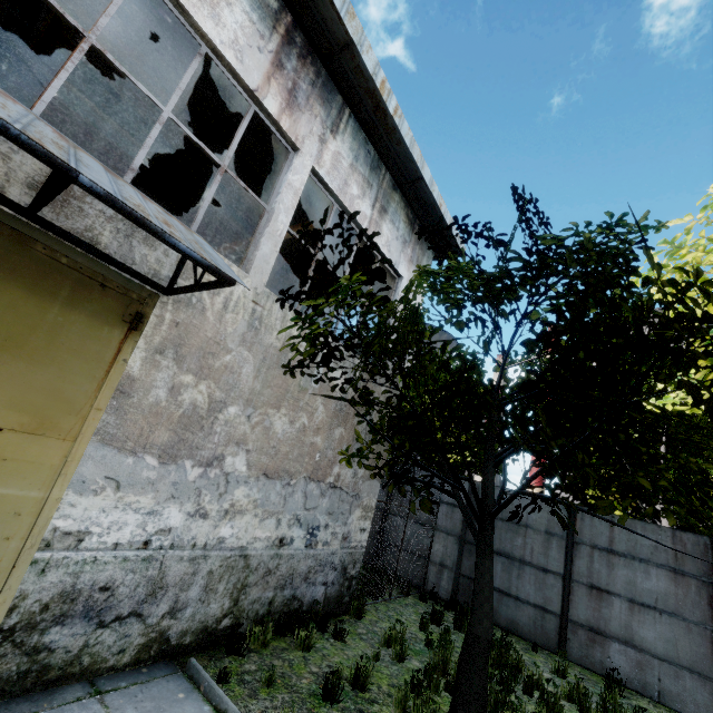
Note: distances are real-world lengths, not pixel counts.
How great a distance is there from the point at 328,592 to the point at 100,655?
423 centimetres

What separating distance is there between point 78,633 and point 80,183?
4696mm

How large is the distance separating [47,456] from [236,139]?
497 cm

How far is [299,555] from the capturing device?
21.9 feet

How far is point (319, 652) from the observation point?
238 inches

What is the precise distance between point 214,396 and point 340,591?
5.41 metres

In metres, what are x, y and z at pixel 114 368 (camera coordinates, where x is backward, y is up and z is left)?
(-4.16, -0.14, 2.82)

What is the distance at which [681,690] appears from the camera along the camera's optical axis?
25.6ft

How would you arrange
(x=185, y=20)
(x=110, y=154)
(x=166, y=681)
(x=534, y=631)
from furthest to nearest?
(x=110, y=154) → (x=534, y=631) → (x=185, y=20) → (x=166, y=681)

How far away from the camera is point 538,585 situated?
982cm

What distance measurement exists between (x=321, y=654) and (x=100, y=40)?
12942 mm

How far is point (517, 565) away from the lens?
1025 centimetres

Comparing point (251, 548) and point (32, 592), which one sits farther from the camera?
point (251, 548)

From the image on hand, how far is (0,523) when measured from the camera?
3434 mm

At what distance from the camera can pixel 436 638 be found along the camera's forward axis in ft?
26.2

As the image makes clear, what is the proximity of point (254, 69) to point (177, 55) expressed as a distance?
3460 mm

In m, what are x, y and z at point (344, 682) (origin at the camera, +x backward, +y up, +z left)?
(-5.41, -4.94, 0.18)

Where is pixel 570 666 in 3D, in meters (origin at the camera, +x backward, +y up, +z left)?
(-8.62, -7.51, -5.19)

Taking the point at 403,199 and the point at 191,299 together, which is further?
the point at 403,199

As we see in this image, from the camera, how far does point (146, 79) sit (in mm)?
8281

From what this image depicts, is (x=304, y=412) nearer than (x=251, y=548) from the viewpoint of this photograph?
No

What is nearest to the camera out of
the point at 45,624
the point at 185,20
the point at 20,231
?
the point at 20,231

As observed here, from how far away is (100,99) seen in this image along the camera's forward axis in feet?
30.2
